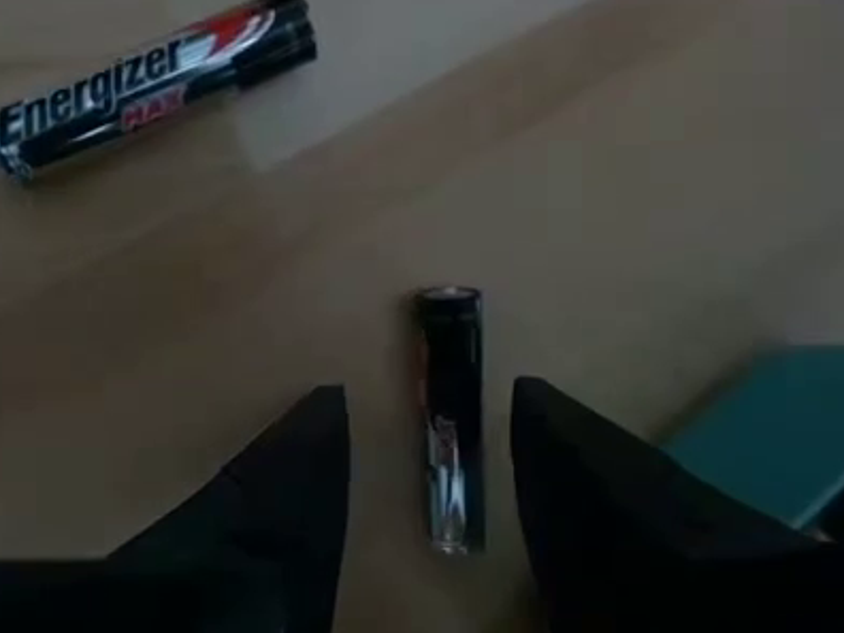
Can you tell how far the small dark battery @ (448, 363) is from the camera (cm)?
10.8 cm

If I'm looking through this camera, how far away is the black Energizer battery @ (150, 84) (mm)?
85 mm

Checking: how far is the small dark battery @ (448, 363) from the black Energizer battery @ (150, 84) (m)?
0.059 m

